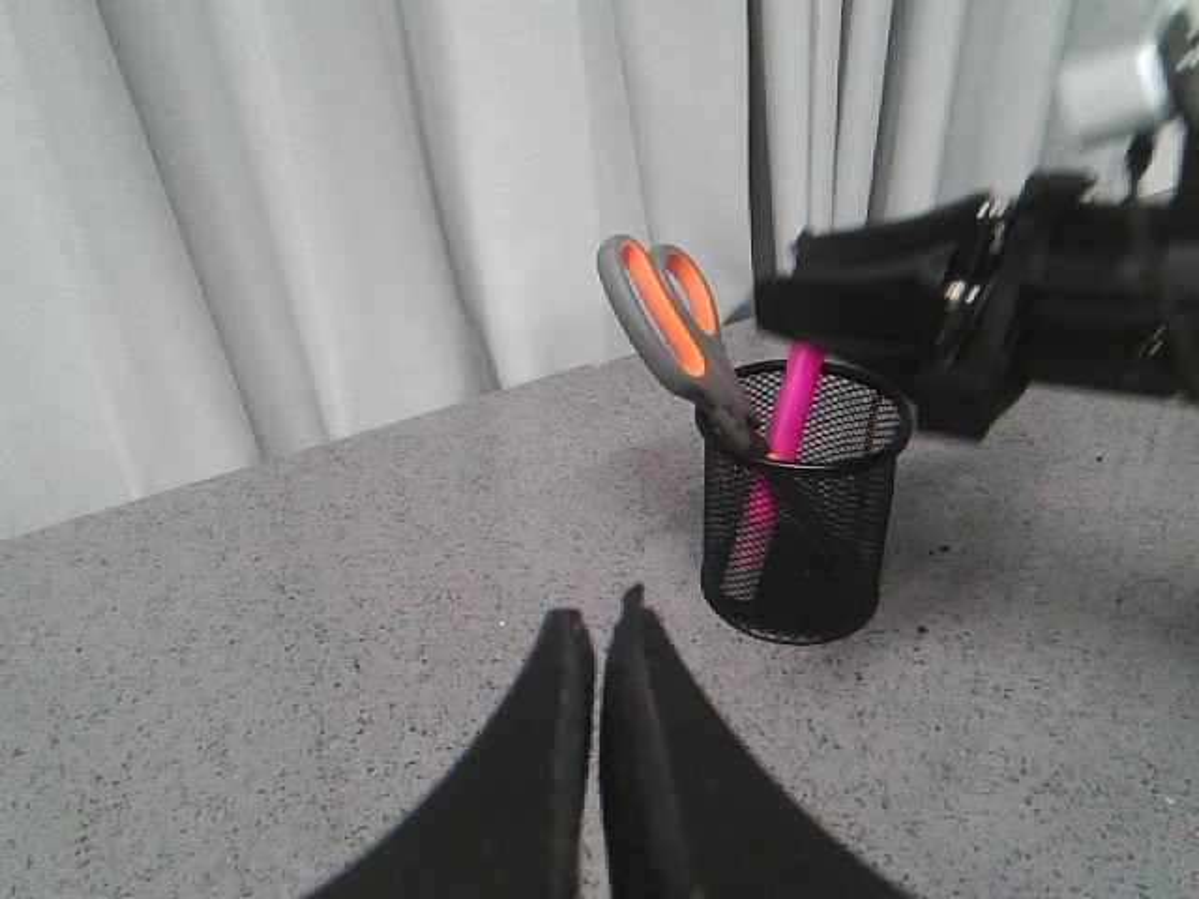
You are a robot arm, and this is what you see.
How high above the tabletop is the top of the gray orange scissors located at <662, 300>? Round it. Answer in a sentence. It reaches 0.16 meters.
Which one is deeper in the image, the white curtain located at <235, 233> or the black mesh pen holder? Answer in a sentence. I'd go with the white curtain.
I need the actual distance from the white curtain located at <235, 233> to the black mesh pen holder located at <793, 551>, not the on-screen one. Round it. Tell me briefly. Roughly 0.34 meters in a straight line.
